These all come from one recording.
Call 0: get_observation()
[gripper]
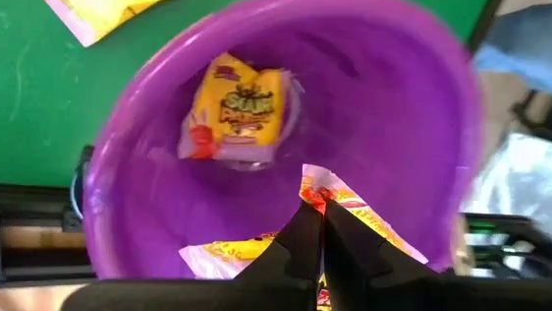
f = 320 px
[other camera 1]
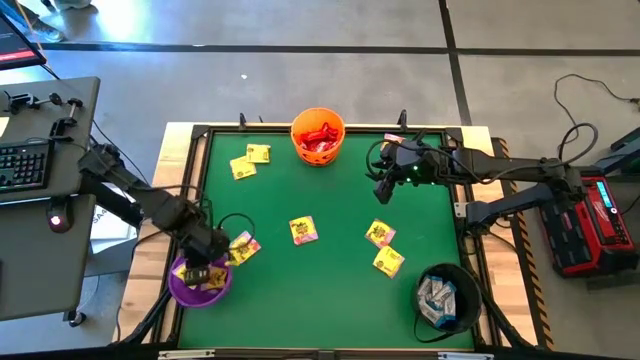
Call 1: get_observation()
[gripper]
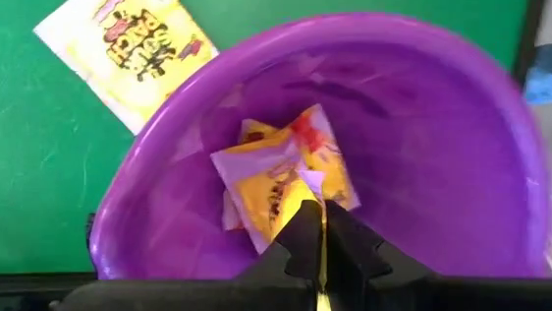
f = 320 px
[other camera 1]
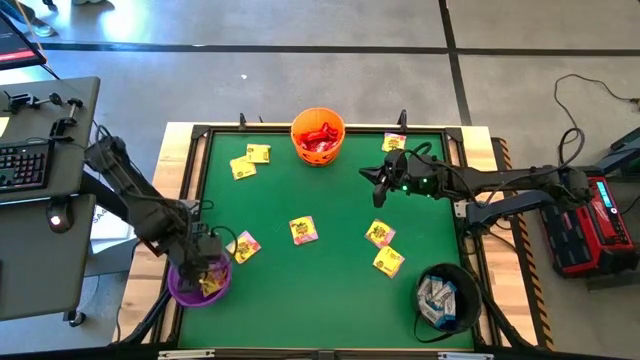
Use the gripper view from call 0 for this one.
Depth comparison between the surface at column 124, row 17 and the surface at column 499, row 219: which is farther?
the surface at column 499, row 219
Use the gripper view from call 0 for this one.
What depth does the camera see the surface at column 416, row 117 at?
15.5 cm
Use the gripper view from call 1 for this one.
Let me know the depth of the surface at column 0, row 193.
21.1 cm
